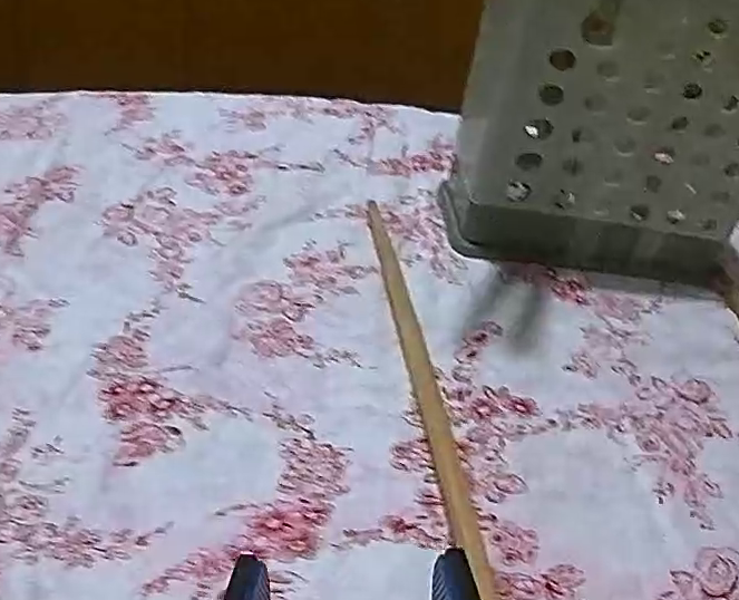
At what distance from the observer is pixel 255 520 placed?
170 mm

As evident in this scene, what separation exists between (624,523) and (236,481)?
112mm

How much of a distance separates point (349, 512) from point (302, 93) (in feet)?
4.45

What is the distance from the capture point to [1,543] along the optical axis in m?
0.15

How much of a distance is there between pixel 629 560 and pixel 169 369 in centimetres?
14.9

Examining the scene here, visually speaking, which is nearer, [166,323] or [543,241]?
[166,323]

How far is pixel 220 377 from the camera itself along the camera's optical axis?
20.7 centimetres

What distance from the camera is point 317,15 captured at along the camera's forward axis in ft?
4.33

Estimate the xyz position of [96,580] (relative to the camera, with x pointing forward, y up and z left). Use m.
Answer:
(0.148, -0.067, 0.067)

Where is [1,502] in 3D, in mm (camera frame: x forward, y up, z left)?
(160, -51, 99)

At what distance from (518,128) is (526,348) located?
8.1cm

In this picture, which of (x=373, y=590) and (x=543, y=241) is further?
(x=543, y=241)

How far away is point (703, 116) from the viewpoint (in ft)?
0.79

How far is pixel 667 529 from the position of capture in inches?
7.24

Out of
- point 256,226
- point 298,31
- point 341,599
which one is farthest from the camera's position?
point 298,31

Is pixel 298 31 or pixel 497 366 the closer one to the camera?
pixel 497 366

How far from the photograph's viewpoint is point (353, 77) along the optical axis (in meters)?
1.42

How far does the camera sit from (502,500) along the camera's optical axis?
18.5 cm

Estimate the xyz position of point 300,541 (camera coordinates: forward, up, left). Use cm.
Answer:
(16.7, -6.1, 1.8)

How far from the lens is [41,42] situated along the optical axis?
129.2cm

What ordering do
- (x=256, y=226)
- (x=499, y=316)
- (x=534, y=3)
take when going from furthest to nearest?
(x=256, y=226) → (x=499, y=316) → (x=534, y=3)

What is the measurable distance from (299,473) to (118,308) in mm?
91

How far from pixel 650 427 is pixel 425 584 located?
0.10 metres
